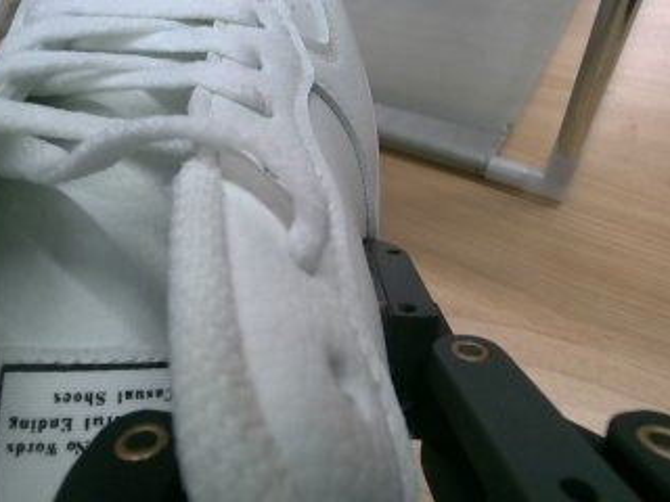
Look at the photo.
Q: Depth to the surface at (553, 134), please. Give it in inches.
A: It's roughly 9.0 in from the lens.
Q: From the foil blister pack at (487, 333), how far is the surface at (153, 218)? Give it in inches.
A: I can't spot any foil blister pack.
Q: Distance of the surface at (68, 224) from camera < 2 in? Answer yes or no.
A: no
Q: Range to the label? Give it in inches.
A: 3.3 in, roughly.
